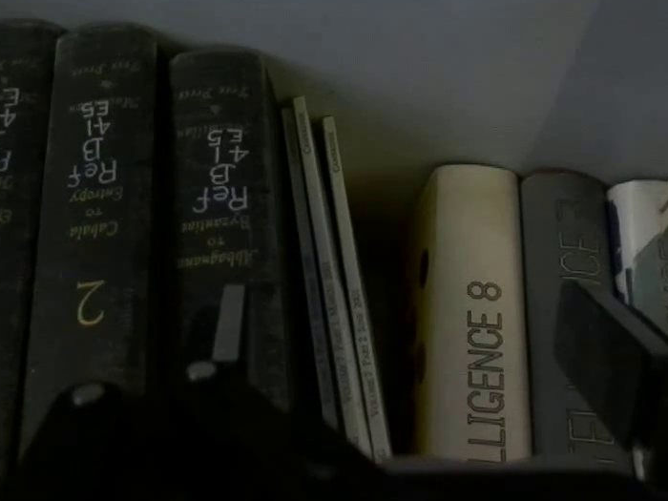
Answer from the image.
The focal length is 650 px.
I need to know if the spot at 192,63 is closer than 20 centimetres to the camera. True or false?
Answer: False
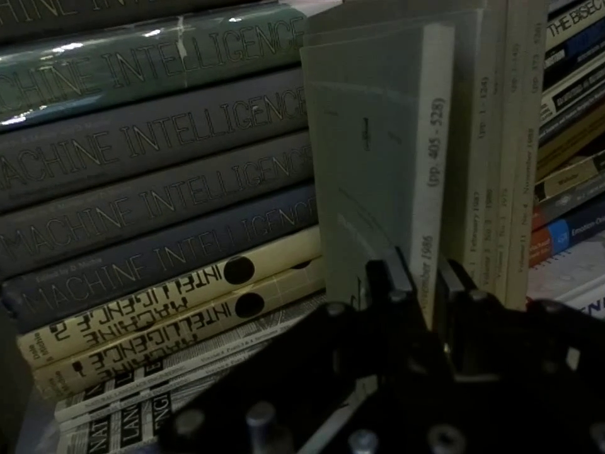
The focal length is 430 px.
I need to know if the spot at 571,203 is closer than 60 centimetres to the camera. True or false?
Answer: True
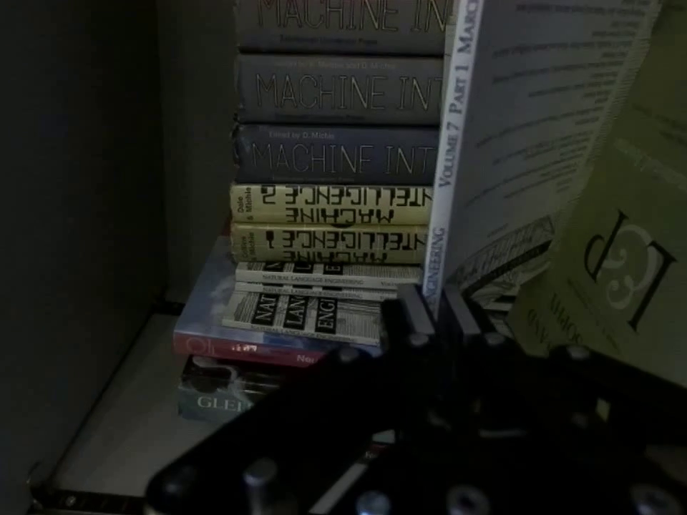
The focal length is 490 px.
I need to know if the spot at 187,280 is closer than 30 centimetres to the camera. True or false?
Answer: False
